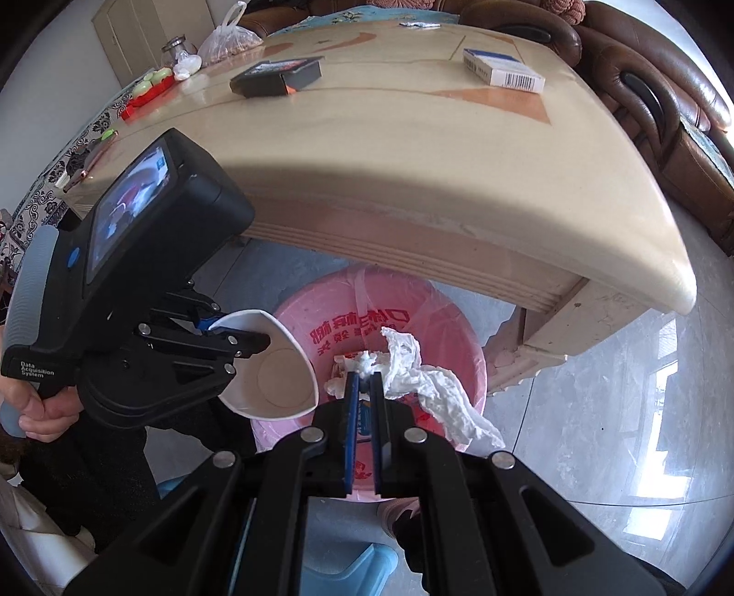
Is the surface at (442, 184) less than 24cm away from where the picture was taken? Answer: Yes.
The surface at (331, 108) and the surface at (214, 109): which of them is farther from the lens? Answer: The surface at (214, 109).
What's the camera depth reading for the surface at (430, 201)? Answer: 13cm.
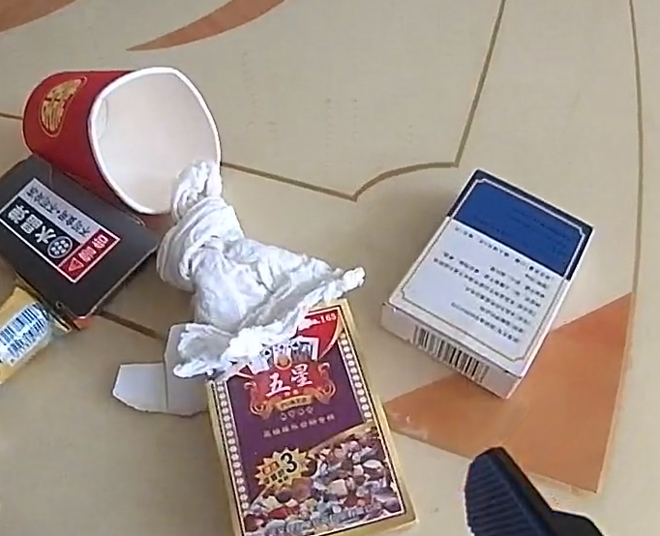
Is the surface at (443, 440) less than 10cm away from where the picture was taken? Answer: No.
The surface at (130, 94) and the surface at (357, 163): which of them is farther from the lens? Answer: The surface at (357, 163).
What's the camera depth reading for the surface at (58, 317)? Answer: 23cm.
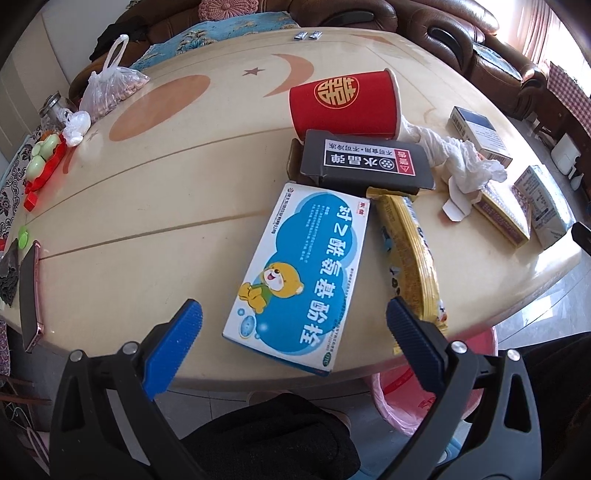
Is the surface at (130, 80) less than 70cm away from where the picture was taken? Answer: Yes.
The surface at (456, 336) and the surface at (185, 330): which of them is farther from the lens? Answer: The surface at (456, 336).
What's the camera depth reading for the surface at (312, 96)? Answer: 15cm.
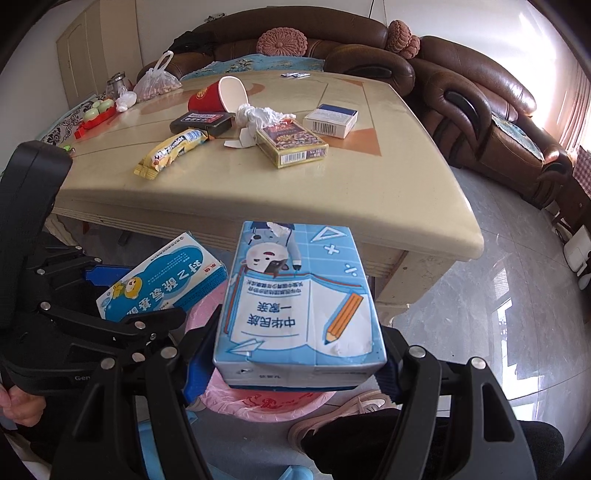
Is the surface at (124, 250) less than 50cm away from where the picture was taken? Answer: No.
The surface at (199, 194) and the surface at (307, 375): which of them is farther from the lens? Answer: The surface at (199, 194).
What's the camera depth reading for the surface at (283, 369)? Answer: 7cm.
